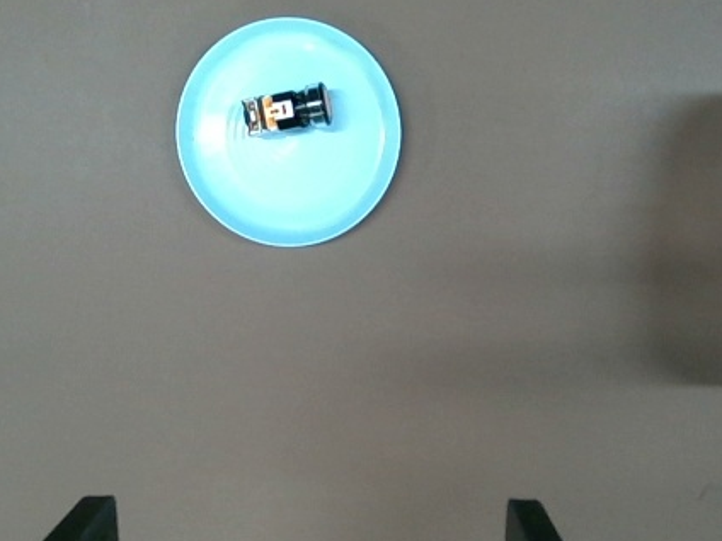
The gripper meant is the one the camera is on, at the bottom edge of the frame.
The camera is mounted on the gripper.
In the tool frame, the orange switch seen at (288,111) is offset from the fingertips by 0.041 m to the left, 0.168 m up and 0.373 m forward.
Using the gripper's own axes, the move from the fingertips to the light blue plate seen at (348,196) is 0.006 m to the right, 0.103 m up and 0.413 m forward.
